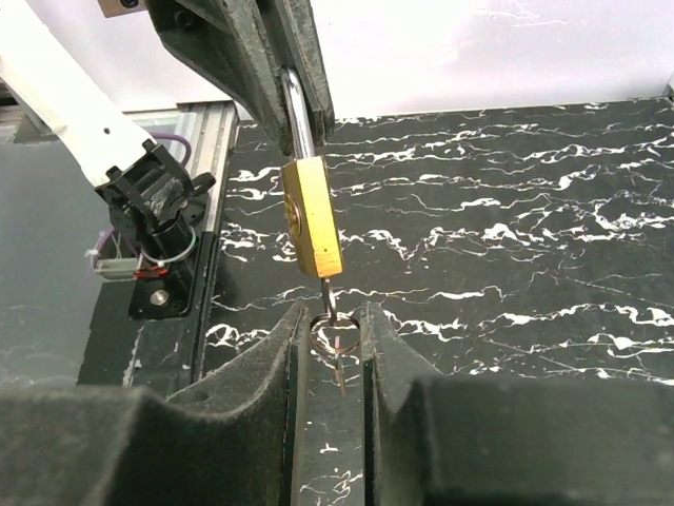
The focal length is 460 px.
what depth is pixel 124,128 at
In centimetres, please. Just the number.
45.8
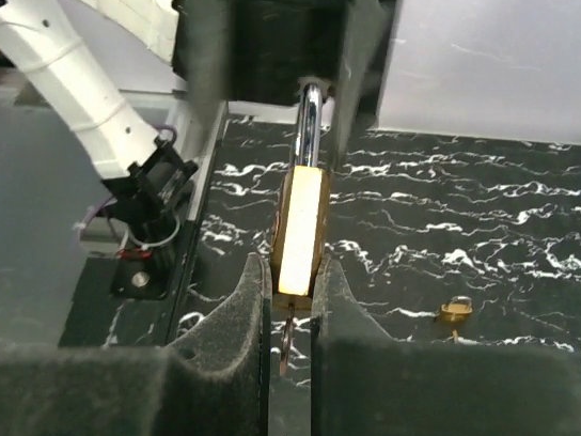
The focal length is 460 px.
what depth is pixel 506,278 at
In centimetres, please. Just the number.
60.3
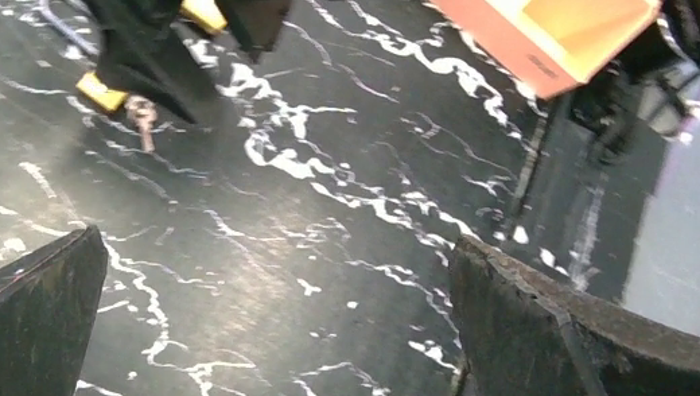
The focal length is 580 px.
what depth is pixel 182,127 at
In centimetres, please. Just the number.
37.2
